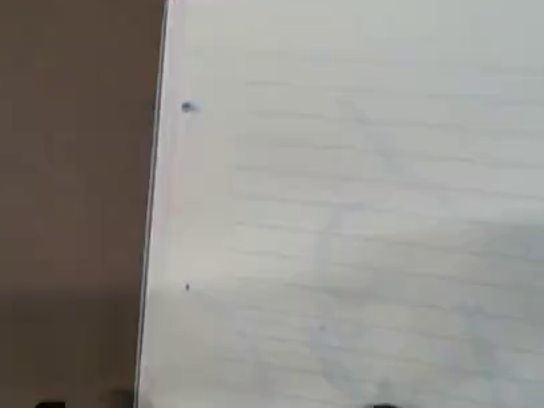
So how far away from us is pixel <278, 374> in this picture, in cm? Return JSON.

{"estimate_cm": 14.5}

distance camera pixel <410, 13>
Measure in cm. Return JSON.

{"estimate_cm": 14.9}

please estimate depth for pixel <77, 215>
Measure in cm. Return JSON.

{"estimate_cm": 15.5}

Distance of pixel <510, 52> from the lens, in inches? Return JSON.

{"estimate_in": 5.7}

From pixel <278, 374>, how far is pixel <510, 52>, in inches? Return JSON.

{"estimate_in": 4.3}

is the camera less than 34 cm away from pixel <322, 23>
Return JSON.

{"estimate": true}

